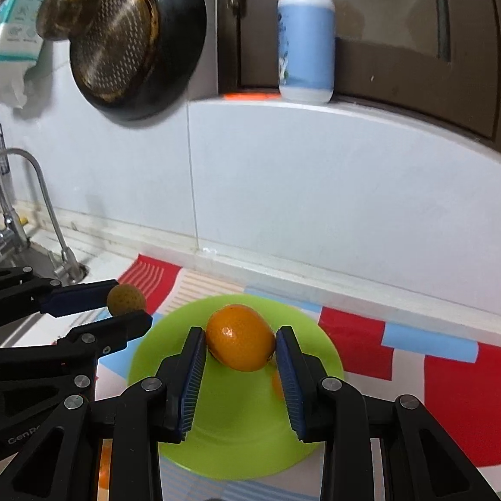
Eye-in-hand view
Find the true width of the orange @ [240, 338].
My estimate is 3.5 cm.
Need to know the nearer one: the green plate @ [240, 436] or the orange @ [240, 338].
The orange.
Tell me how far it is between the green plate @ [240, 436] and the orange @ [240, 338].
Close to 15.5 cm.
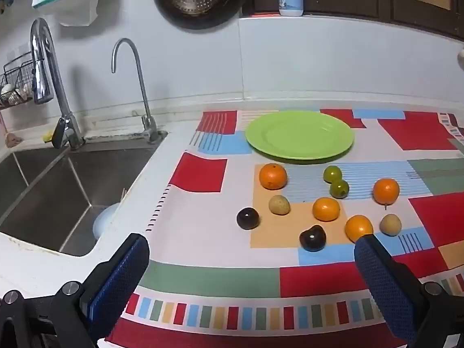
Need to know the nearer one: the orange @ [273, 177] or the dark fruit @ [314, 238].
The dark fruit.
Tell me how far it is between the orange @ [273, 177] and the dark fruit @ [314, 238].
Close to 12.1 cm.
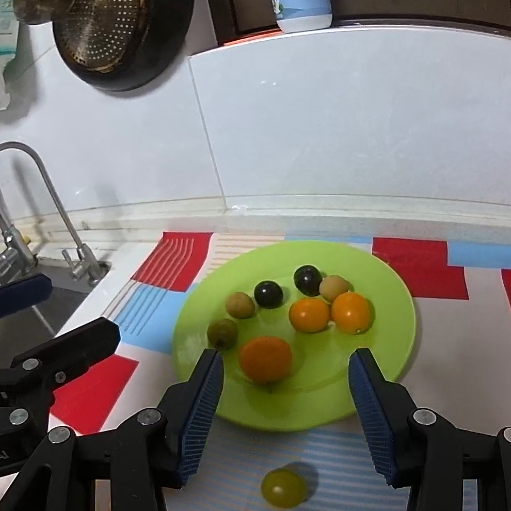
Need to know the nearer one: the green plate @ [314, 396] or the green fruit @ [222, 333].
The green plate.
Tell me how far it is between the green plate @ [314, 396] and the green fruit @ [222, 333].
Close to 9.7 cm.
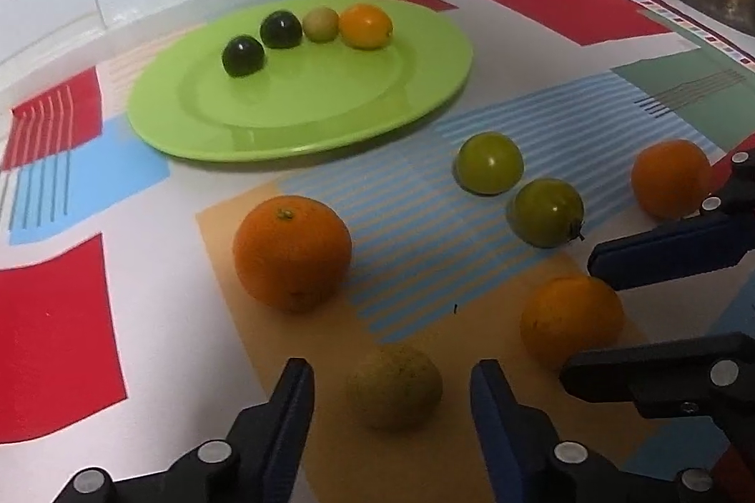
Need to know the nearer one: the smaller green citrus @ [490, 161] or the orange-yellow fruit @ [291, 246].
The orange-yellow fruit.
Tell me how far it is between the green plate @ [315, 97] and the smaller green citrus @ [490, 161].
Close to 11.9 cm.
